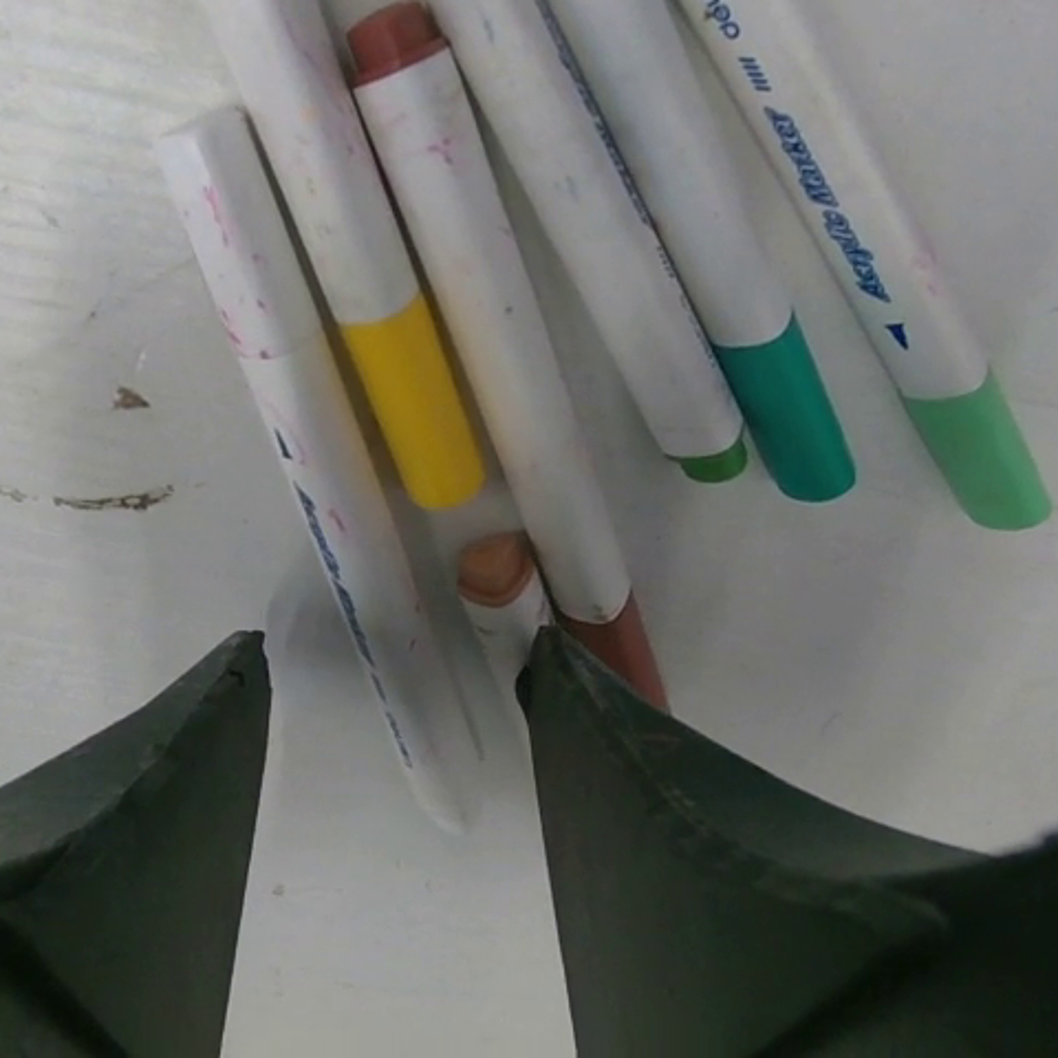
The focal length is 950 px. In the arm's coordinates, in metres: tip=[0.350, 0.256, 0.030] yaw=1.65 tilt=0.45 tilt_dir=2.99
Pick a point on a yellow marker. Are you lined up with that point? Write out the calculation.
Yellow marker: pixel (322, 122)
Going straight down, the gripper lands at: (393, 635)
Offset right in the image ≈ -0.008 m
Offset up in the image ≈ 0.076 m
Image right, in the arm's axes = (cos(yaw), sin(yaw)) = (cos(1.65), sin(1.65)) = (-0.079, 0.997)
Image up, in the arm's axes = (-sin(yaw), cos(yaw)) = (-0.997, -0.079)
Move = offset right × image right + offset up × image up = -0.008 × (-0.079, 0.997) + 0.076 × (-0.997, -0.079) = (-0.075, -0.014) m
New position = tip + move = (0.350, 0.256) + (-0.075, -0.014) = (0.275, 0.242) m
Distance to move = √((-0.075)² + (-0.014)²) = 0.076 m
Lined up (within 0.02 m)? 0.076 ≥ 0.02, so no
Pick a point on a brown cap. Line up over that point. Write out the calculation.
Brown cap: pixel (497, 560)
Going straight down, the gripper lands at: (393, 635)
Offset right in the image ≈ 0.017 m
Offset up in the image ≈ 0.012 m
Image right, in the arm's axes = (cos(yaw), sin(yaw)) = (cos(1.65), sin(1.65)) = (-0.079, 0.997)
Image up, in the arm's axes = (-sin(yaw), cos(yaw)) = (-0.997, -0.079)
Move = offset right × image right + offset up × image up = 0.017 × (-0.079, 0.997) + 0.012 × (-0.997, -0.079) = (-0.013, 0.016) m
New position = tip + move = (0.350, 0.256) + (-0.013, 0.016) = (0.337, 0.272) m
Distance to move = √((-0.013)² + 0.016²) = 0.021 m
Already lined up (within 0.02 m)? 0.021 ≥ 0.02, so no
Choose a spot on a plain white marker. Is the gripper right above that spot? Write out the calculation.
Plain white marker: pixel (225, 199)
Going straight down, the gripper lands at: (393, 635)
Offset right in the image ≈ -0.021 m
Offset up in the image ≈ 0.067 m
Image right, in the arm's axes = (cos(yaw), sin(yaw)) = (cos(1.65), sin(1.65)) = (-0.079, 0.997)
Image up, in the arm's axes = (-sin(yaw), cos(yaw)) = (-0.997, -0.079)
Move = offset right × image right + offset up × image up = -0.021 × (-0.079, 0.997) + 0.067 × (-0.997, -0.079) = (-0.065, -0.026) m
New position = tip + move = (0.350, 0.256) + (-0.065, -0.026) = (0.285, 0.230) m
Distance to move = √((-0.065)² + (-0.026)²) = 0.070 m
Lined up (within 0.02 m)? 0.070 ≥ 0.02, so no
